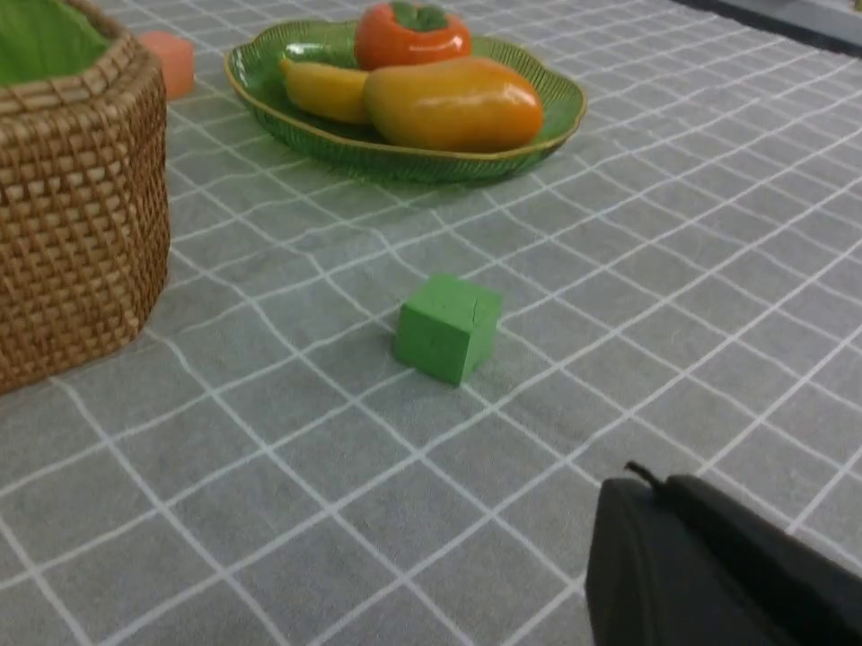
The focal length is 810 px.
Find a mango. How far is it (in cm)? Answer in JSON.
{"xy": [460, 104], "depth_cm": 52.4}
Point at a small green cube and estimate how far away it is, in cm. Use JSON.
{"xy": [448, 317], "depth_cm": 37.5}
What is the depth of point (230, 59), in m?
0.583
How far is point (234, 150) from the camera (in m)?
0.564
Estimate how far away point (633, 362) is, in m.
0.421
